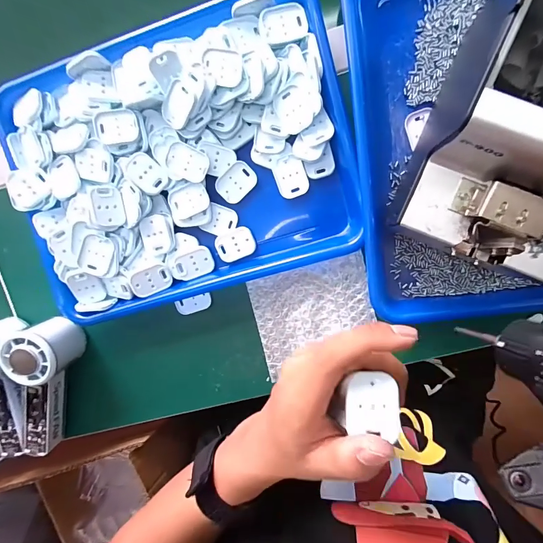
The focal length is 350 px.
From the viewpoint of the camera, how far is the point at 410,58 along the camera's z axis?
326 mm

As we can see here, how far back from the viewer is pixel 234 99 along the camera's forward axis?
13.18 inches

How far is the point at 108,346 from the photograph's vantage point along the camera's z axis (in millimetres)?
418

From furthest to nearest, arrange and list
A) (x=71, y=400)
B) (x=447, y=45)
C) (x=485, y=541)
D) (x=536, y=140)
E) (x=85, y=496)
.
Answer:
(x=85, y=496), (x=71, y=400), (x=447, y=45), (x=485, y=541), (x=536, y=140)

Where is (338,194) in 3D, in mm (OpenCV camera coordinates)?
(67, -76, 350)

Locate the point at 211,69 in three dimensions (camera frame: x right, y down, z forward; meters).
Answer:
(-0.053, -0.181, 0.325)

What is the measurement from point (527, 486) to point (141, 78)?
426mm

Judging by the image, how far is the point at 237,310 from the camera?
385mm

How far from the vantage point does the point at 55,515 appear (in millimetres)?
644

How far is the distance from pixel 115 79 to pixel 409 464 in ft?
1.53

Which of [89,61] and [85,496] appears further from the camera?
[85,496]

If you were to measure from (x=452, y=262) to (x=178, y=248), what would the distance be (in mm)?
277

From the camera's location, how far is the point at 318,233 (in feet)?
1.19

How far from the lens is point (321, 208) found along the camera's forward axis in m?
0.36

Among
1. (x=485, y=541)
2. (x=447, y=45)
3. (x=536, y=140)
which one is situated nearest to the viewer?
(x=536, y=140)

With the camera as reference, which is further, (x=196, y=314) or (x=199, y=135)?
(x=196, y=314)

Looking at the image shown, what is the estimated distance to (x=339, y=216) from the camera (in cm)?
35.5

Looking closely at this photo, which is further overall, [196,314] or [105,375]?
[105,375]

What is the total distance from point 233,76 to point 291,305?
224 millimetres

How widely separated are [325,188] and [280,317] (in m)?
0.14

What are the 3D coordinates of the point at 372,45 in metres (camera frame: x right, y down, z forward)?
(0.094, -0.208, 0.329)

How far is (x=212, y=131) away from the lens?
35.2cm

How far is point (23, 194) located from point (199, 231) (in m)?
0.17
